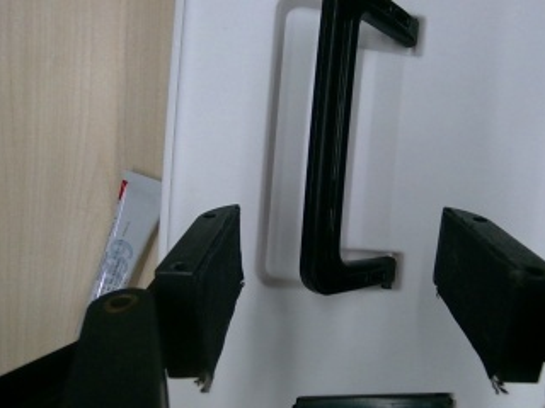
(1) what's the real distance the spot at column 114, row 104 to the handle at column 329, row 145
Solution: Just about 20.6 centimetres.
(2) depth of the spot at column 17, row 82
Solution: About 26.4 centimetres.
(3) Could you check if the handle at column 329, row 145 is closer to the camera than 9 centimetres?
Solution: No
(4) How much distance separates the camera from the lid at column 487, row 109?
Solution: The depth is 14.6 centimetres.
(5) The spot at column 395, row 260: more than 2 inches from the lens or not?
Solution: Yes
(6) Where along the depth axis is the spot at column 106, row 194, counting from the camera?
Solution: Approximately 27.4 centimetres.
